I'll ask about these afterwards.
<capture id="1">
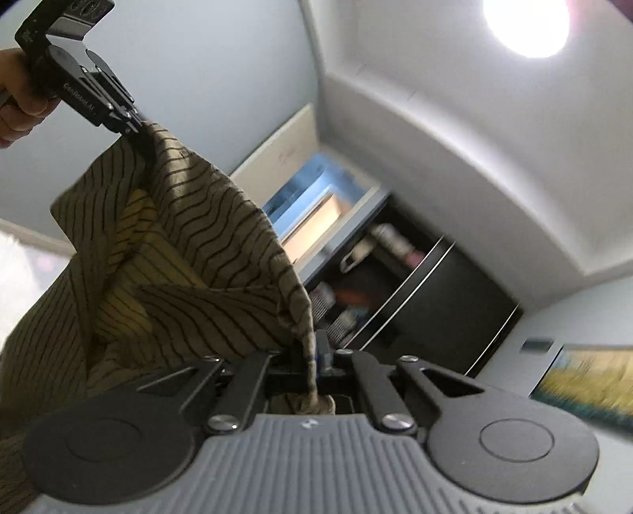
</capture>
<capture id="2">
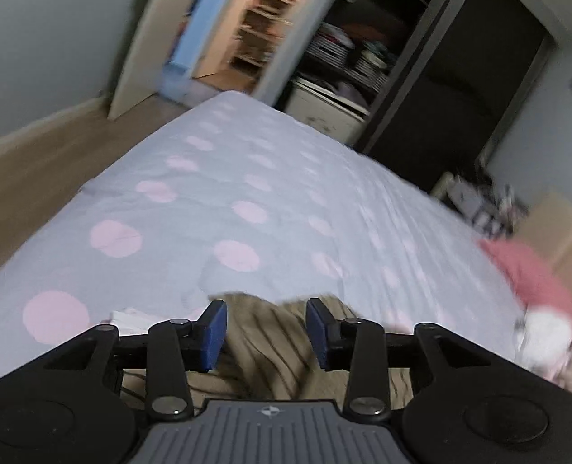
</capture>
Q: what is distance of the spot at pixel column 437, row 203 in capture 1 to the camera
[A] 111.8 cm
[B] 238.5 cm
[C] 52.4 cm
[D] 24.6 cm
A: B
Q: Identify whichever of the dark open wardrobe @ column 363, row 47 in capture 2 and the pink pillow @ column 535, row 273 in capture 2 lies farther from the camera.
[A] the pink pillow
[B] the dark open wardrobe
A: B
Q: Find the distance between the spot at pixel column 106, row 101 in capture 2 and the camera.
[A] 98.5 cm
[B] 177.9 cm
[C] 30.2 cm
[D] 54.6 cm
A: B
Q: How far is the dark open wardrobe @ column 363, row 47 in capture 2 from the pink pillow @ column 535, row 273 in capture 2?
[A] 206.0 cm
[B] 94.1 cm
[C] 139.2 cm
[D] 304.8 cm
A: A
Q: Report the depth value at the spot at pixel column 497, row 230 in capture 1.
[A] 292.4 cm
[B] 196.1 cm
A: B
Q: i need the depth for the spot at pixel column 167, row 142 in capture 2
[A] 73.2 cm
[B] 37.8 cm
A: A
